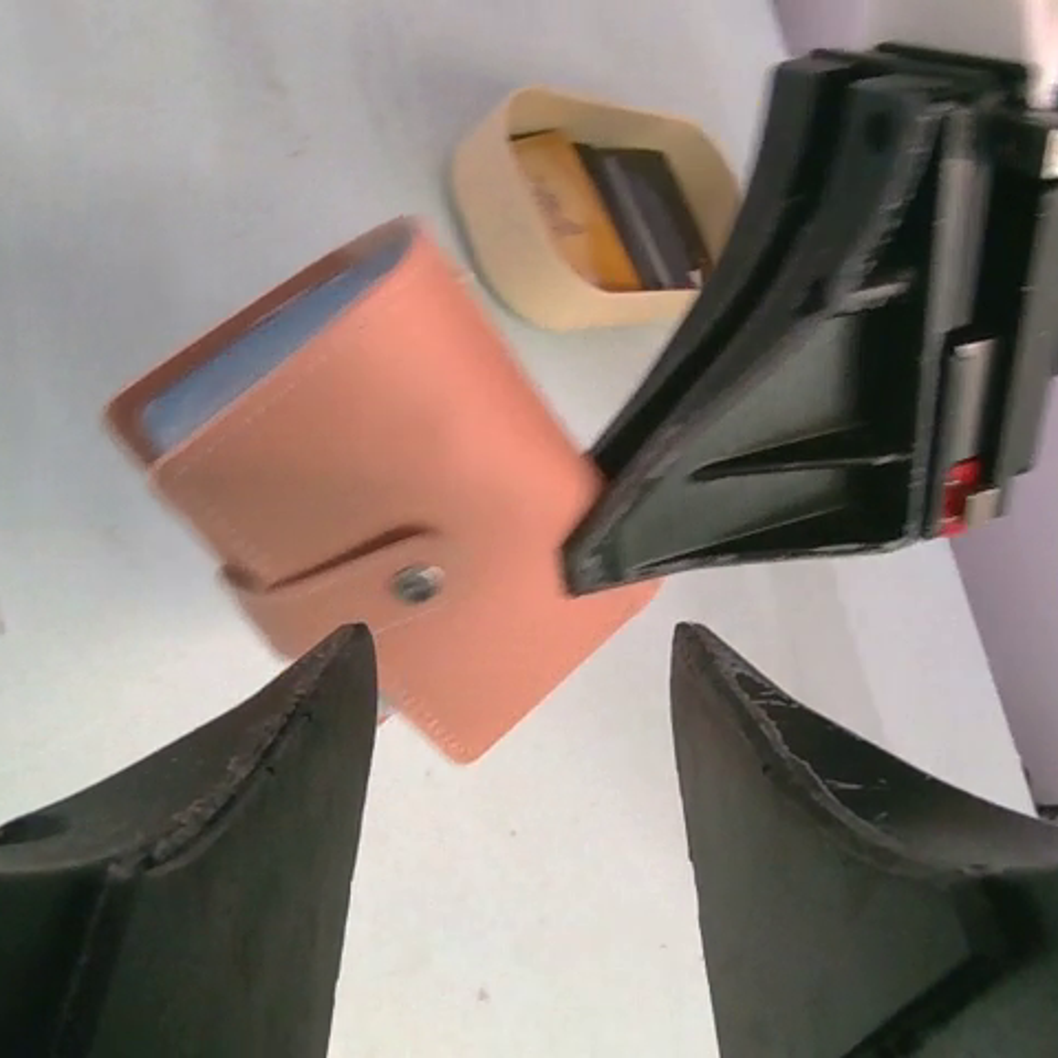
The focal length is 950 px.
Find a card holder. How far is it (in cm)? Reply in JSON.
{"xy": [364, 452], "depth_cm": 18.1}
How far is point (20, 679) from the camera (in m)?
0.25
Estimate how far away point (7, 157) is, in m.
0.29
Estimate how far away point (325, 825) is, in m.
0.11
